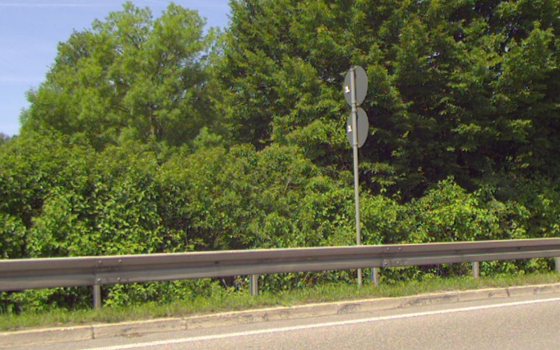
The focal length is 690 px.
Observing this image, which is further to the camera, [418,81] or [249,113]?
[249,113]

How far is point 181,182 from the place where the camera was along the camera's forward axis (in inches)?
494

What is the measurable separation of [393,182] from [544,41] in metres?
4.68

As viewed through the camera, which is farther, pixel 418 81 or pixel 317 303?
pixel 418 81

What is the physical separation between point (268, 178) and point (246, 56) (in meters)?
3.49

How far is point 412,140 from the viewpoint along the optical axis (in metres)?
14.1

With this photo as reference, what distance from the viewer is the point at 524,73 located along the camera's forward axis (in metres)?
14.6

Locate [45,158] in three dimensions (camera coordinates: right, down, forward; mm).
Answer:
(-3567, -239, 10442)

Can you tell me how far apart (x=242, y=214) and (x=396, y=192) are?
4.18m

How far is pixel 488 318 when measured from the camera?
7.89 m

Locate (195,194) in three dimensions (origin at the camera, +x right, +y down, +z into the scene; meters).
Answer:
(-1.46, 0.33, 11.83)

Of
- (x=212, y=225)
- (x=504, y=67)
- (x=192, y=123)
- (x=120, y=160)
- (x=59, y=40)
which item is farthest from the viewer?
(x=59, y=40)

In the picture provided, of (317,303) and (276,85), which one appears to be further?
(276,85)

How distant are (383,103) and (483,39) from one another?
2707 millimetres

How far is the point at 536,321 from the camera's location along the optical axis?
7.87 meters

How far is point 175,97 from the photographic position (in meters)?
25.9

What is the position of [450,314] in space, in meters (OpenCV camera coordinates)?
(2.05, 1.60, 8.18)

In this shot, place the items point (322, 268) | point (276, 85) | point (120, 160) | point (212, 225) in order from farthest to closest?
point (276, 85)
point (212, 225)
point (120, 160)
point (322, 268)

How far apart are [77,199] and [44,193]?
0.51 metres

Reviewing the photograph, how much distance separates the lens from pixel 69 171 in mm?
10348

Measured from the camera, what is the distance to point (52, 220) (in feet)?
32.3

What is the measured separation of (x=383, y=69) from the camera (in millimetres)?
15306

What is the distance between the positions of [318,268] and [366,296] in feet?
7.54
